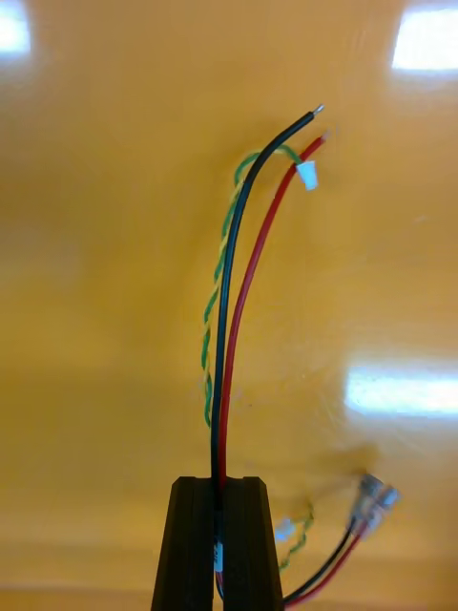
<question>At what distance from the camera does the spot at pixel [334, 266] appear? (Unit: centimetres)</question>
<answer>The spot at pixel [334, 266] has a depth from the camera of 11.3 cm.</answer>
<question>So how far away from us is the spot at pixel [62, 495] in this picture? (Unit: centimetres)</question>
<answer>Looking through the camera, the spot at pixel [62, 495] is about 16.5 cm away.</answer>
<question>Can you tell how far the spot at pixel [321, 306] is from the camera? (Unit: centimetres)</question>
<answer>Measured from the camera, the spot at pixel [321, 306] is 11.9 cm away.</answer>
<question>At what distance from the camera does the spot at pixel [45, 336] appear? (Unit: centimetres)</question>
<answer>The camera sees the spot at pixel [45, 336] at a depth of 12.7 cm.</answer>
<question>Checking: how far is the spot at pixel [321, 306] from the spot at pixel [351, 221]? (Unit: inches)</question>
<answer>A straight line from the spot at pixel [321, 306] to the spot at pixel [351, 221] would be 1.1 in long.</answer>
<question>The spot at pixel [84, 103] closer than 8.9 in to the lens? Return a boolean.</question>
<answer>True</answer>
